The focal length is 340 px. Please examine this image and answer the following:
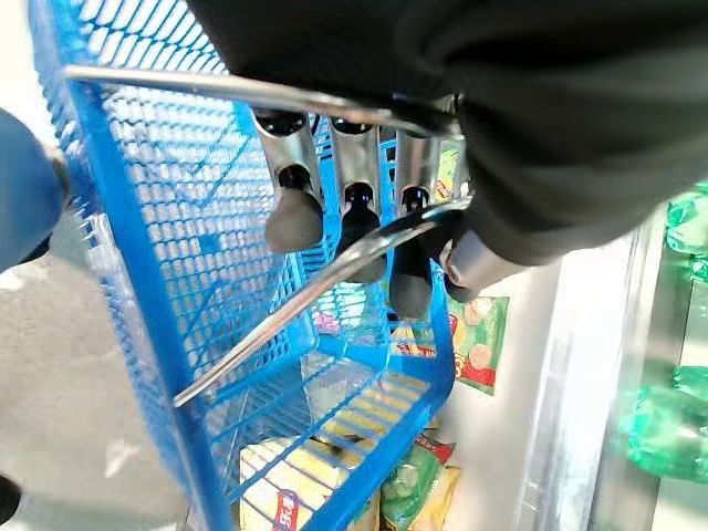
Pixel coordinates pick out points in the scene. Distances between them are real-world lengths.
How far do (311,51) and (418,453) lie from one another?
0.608 metres

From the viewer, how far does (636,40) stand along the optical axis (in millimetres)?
39

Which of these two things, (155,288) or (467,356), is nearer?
(155,288)

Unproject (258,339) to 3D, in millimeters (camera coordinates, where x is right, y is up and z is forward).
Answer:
(-43, -22, 143)

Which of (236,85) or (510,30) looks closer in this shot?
(510,30)

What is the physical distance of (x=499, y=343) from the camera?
55.4 cm

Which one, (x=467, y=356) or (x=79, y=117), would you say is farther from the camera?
(x=467, y=356)

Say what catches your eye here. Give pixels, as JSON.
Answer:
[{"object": "yellow packet", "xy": [282, 487]}]

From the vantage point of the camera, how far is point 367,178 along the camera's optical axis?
13.1cm

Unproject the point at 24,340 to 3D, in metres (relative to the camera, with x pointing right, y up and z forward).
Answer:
(-0.623, -0.101, 0.639)

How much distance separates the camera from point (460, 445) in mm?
585

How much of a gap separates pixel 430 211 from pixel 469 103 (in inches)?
1.98

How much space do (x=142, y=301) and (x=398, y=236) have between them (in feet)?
0.469

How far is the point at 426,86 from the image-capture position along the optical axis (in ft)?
0.220

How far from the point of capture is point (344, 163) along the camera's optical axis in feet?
0.419

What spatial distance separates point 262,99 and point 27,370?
842mm

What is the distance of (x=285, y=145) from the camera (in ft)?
0.364

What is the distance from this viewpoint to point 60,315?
2.185 ft
